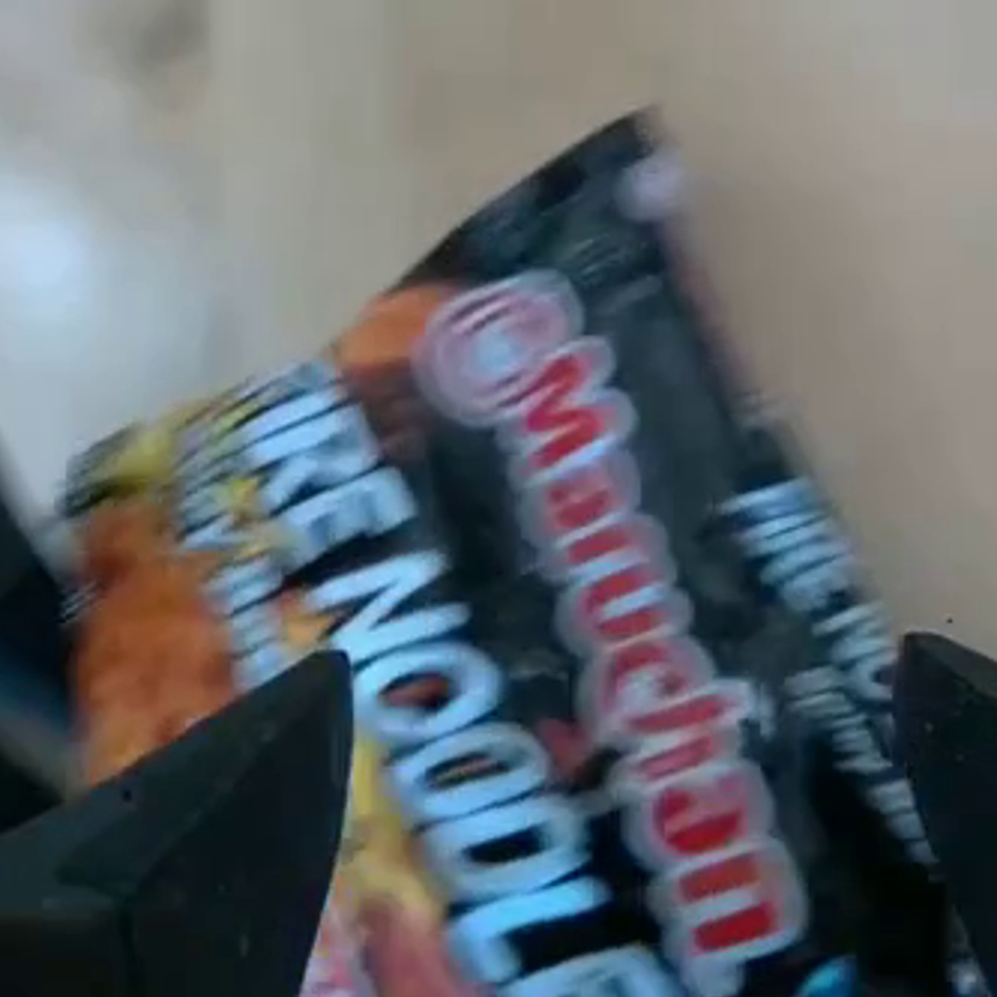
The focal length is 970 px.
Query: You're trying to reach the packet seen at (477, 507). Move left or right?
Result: Left.
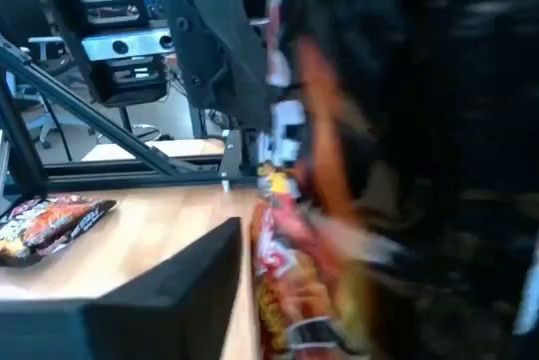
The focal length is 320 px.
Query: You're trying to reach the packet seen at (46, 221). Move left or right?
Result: Left.
